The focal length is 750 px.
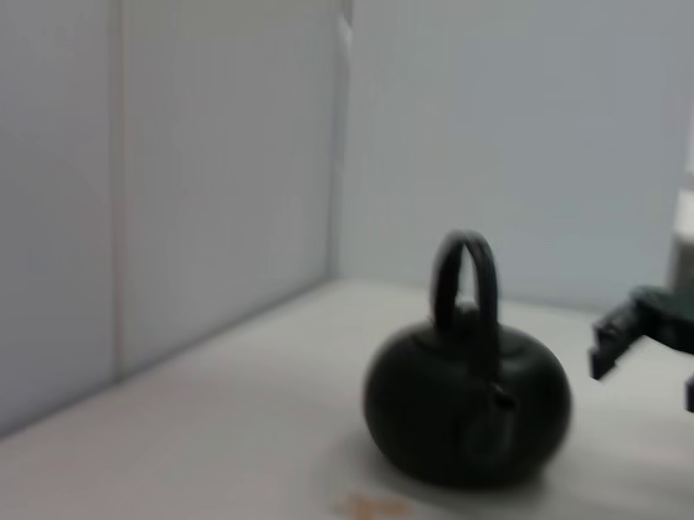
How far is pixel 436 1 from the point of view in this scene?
85.3 centimetres

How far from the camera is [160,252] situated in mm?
651

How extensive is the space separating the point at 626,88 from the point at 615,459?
1.434 feet

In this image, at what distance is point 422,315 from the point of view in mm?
820

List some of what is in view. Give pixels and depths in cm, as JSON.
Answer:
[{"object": "teapot", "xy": [468, 411], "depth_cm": 42.8}]

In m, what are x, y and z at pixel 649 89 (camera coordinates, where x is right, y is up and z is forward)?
(0.312, 0.176, 0.791)

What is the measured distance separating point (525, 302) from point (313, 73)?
360 millimetres

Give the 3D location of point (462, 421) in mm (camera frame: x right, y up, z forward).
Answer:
(65, -91, 429)

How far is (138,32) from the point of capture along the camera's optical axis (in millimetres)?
586

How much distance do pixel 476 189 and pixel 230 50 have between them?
1.100ft

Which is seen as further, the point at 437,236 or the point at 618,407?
the point at 437,236

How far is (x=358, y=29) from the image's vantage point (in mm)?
896

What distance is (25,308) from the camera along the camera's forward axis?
0.53 meters

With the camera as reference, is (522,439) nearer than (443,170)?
Yes

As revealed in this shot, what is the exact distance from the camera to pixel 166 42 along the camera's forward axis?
24.33 inches

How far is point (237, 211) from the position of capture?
751 mm

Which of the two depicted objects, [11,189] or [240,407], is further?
[240,407]

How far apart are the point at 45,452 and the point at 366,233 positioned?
1.715 ft
